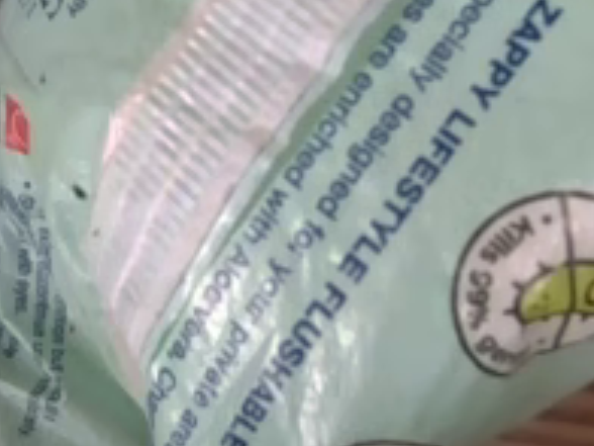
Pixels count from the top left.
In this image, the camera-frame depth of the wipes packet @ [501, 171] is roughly 7.0 centimeters.
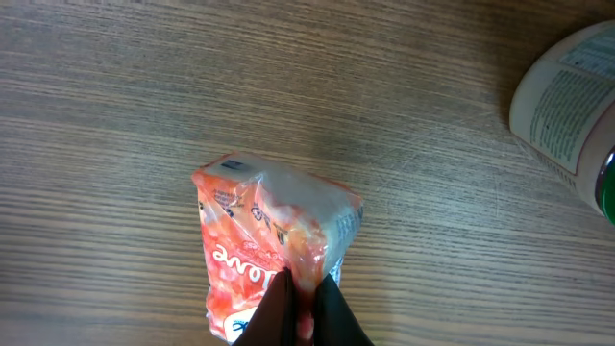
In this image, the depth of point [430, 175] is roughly 17.7 centimeters.
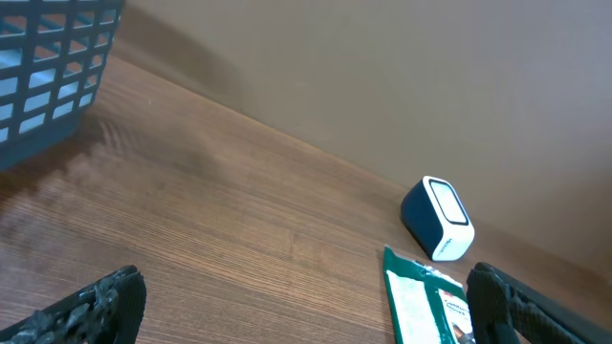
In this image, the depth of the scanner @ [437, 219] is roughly 47.6 centimeters.
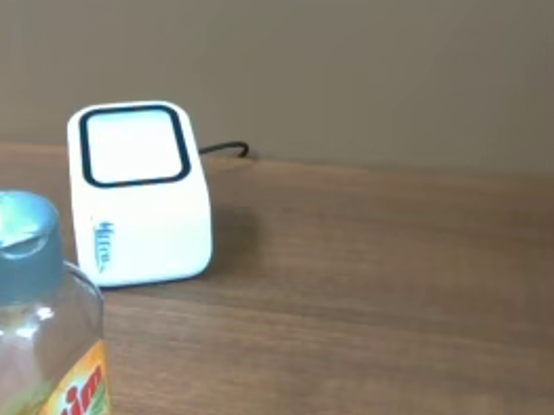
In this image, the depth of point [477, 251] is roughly 50.4 centimeters.
